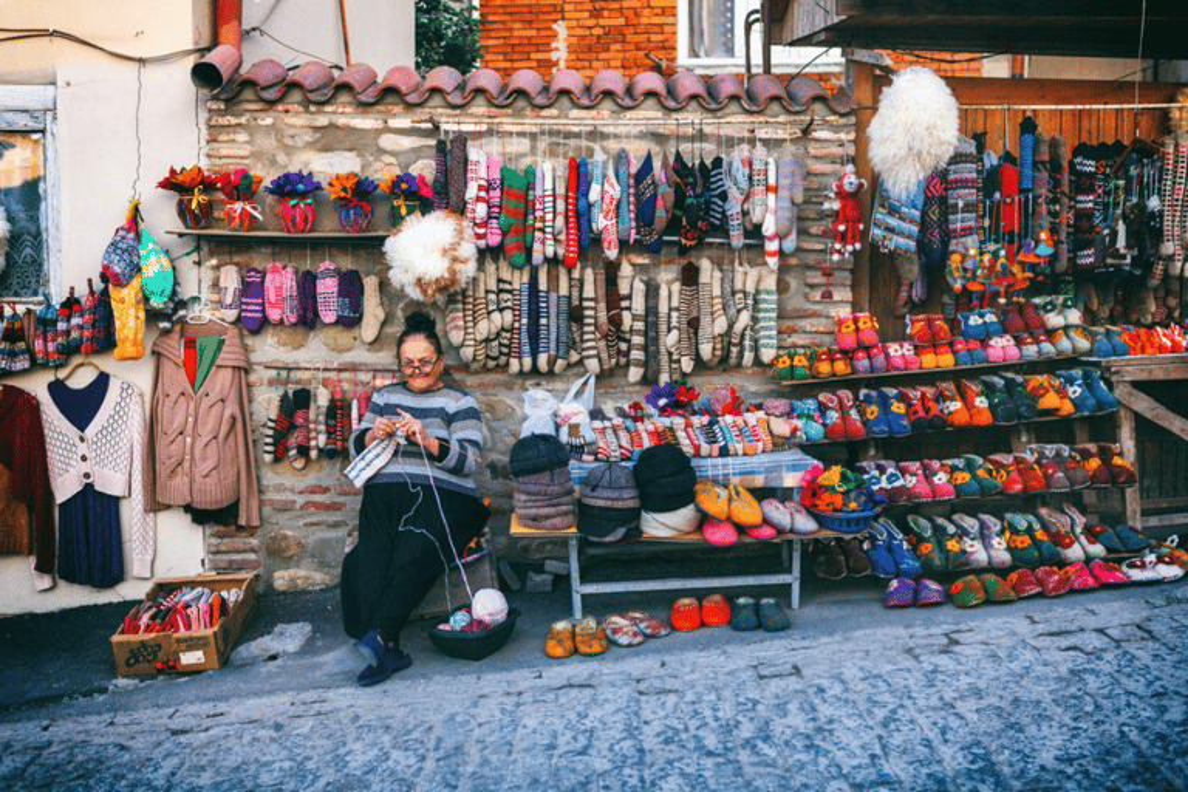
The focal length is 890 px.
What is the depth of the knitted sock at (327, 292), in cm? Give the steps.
Edge pixels: (327, 260), (327, 324)
Real span across the line of sight ≈ 36.8 cm
Apparent span = 324 − 260 = 64 px
Distance = focal length × real span ÷ apparent span = 890 × 36.8 ÷ 64 = 511.7 cm
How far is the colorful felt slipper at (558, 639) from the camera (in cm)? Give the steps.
Edge pixels: (560, 619), (560, 659)
Real span across the line of sight ≈ 19.4 cm
Apparent span = 659 − 619 = 40 px
Distance = focal length × real span ÷ apparent span = 890 × 19.4 ÷ 40 = 431.6 cm
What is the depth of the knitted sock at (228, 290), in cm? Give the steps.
Edge pixels: (230, 264), (230, 322)
Real span across the line of sight ≈ 33.6 cm
Apparent span = 322 − 264 = 58 px
Distance = focal length × real span ÷ apparent span = 890 × 33.6 ÷ 58 = 515.6 cm
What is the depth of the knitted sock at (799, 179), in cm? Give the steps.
Edge pixels: (800, 146), (797, 205)
Real span across the line of sight ≈ 33.7 cm
Apparent span = √((800 − 797)² + (205 − 146)²) = 59 px
Distance = focal length × real span ÷ apparent span = 890 × 33.7 ÷ 59 = 508.4 cm
